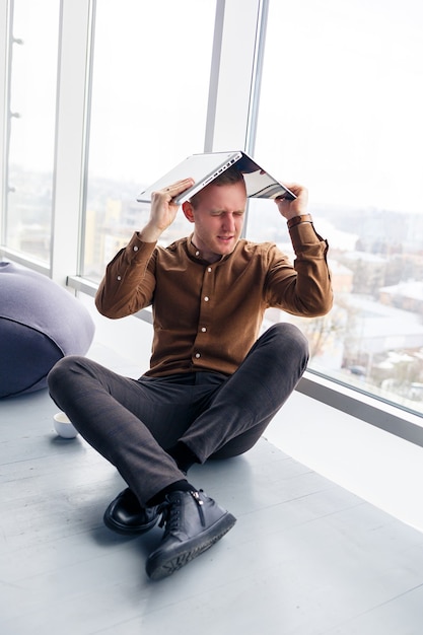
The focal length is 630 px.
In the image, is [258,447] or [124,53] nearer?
[258,447]

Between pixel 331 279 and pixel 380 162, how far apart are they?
0.44 meters

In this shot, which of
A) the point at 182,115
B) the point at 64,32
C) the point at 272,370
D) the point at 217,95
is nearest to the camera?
the point at 272,370

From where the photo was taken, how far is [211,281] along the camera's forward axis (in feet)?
5.76

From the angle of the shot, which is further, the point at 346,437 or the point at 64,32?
the point at 64,32

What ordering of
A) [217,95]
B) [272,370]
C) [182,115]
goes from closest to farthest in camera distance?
1. [272,370]
2. [217,95]
3. [182,115]

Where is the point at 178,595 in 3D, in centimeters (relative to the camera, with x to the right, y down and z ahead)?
(-6, 54, 121)

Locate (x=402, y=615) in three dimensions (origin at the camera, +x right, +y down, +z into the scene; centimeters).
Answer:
(37, 58, 123)

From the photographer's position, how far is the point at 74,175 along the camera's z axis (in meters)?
3.55

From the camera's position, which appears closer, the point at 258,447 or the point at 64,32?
the point at 258,447

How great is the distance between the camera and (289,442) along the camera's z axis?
2236 millimetres

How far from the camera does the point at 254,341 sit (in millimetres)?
1816

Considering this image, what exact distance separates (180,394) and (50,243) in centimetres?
232

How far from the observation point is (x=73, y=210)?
3.59 meters

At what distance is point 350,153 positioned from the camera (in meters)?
1.97

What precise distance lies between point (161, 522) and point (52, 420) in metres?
0.79

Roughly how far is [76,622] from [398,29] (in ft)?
5.61

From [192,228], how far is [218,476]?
1318 mm

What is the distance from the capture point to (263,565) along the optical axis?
1338 mm

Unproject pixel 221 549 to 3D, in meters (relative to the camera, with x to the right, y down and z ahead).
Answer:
(0.02, 0.51, 1.39)

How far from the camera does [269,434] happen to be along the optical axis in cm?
229

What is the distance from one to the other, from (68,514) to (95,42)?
280 centimetres

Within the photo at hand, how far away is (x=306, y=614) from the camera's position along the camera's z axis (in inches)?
47.0
